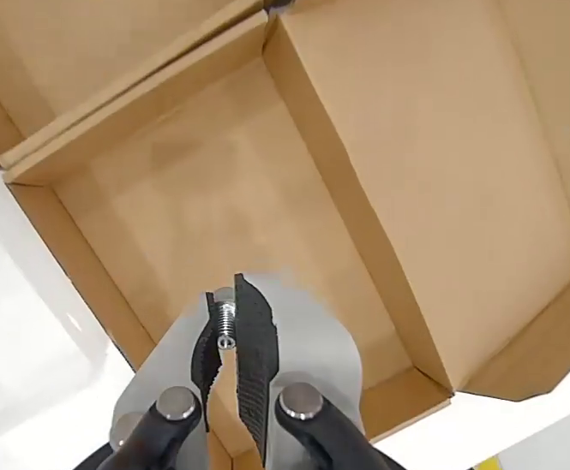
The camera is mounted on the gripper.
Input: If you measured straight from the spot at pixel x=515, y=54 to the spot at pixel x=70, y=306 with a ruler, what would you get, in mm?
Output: 449 millimetres or so.
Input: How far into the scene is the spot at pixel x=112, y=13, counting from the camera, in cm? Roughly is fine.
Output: I'd estimate 33 centimetres.
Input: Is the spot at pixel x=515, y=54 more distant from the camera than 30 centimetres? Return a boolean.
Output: true
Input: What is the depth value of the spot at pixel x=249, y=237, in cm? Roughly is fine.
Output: Close to 36 centimetres.
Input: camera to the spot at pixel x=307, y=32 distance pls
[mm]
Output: 291 millimetres or so.
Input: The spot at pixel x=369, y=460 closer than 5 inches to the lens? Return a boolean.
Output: true
